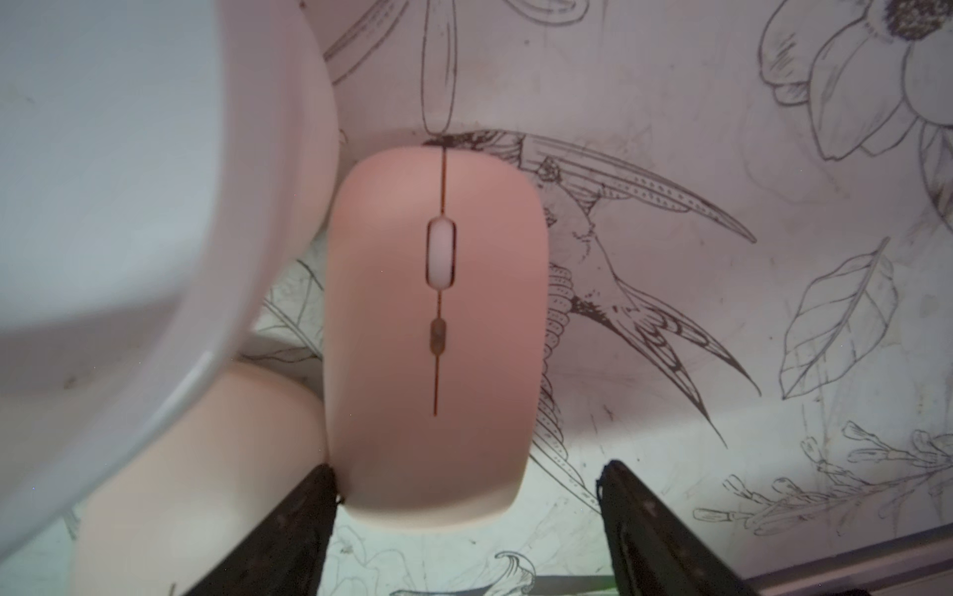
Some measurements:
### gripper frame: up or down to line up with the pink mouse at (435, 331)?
up

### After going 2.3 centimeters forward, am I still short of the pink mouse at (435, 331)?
nope

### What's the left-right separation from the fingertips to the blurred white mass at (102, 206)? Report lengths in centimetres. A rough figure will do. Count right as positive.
-7

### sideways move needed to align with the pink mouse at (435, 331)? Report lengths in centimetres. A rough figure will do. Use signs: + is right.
-1

